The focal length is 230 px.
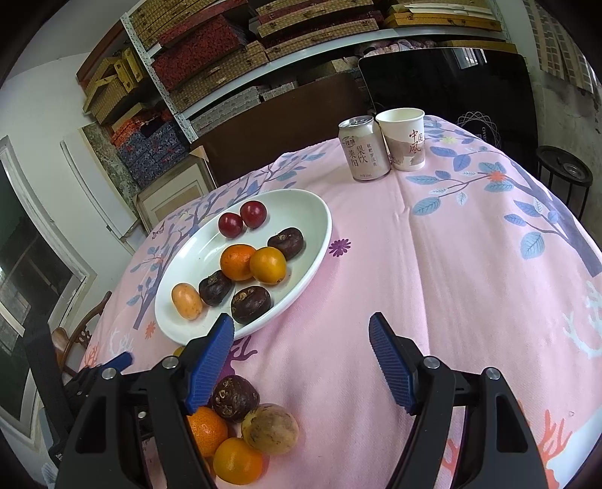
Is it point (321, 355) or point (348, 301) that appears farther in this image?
point (348, 301)

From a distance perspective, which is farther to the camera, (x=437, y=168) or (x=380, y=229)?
(x=437, y=168)

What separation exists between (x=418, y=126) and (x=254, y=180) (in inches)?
14.33

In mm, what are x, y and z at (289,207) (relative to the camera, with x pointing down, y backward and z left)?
(-71, -328, 19)

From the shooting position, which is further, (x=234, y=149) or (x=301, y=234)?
(x=234, y=149)

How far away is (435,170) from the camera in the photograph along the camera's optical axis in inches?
10.77

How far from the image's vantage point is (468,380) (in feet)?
0.21

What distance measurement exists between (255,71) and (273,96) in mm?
166

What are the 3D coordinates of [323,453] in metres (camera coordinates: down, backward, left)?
(0.137, -0.118, -0.015)

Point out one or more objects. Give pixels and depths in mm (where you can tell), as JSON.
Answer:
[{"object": "brownish fruit", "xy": [270, 428], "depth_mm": 116}, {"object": "white oval plate", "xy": [312, 211], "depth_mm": 286}, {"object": "wooden chair", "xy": [79, 331]}, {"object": "small yellow-orange fruit", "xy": [187, 301], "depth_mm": 237}, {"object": "paper cup", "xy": [403, 139], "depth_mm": 267}, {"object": "drink can", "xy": [363, 149], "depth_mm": 293}]

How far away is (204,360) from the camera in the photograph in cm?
7.8

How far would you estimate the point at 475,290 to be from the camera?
0.486ft

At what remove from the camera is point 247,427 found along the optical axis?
0.393 ft

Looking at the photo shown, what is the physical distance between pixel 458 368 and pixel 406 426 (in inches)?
2.09

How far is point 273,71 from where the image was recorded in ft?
2.79

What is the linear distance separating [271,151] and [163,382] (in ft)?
3.75

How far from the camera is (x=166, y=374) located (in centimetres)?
6.4

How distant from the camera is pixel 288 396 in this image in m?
0.16
